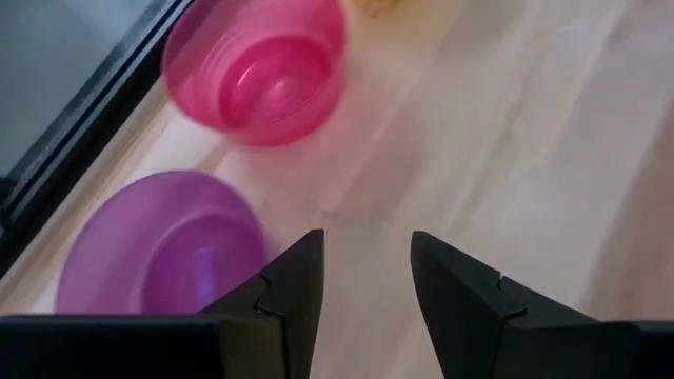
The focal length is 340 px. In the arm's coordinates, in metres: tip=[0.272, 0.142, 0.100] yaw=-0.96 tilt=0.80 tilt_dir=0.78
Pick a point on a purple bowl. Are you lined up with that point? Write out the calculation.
Purple bowl: at (158, 247)
Where the gripper would land, going straight down: (387, 296)
Gap right in the picture ~ -0.153 m
Gap up in the picture ~ 0.035 m
Picture right, in the arm's axes = (cos(yaw), sin(yaw)) = (cos(-0.96), sin(-0.96)) = (0.574, -0.819)
Picture up, in the arm's axes = (-sin(yaw), cos(yaw)) = (0.819, 0.574)
Move = gap right * picture right + gap up * picture up = -0.153 * (0.574, -0.819) + 0.035 * (0.819, 0.574) = (-0.059, 0.145) m
New position = tip + move = (0.272, 0.142) + (-0.059, 0.145) = (0.213, 0.287) m
Distance to move = sqrt((-0.059)**2 + 0.145**2) = 0.157 m
Lined up (within 0.02 m)? 0.157 >= 0.02, so no
